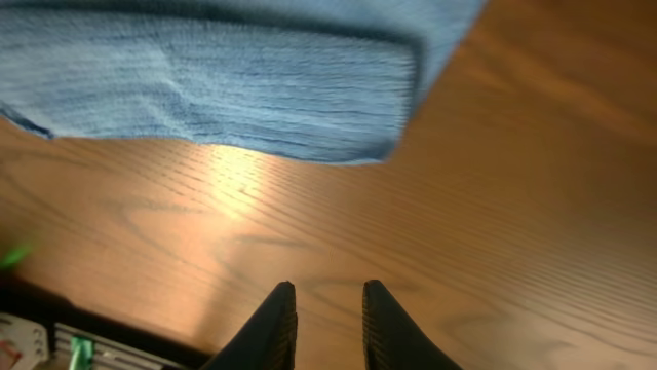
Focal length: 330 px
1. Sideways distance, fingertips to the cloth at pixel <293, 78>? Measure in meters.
Probably 0.023 m left.
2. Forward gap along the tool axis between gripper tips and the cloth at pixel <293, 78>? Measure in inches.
Around 6.6 in forward.
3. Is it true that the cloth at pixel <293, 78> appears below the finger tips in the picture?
No.
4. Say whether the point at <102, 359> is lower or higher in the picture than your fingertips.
In the picture, the point at <102, 359> appears lower than the fingertips.
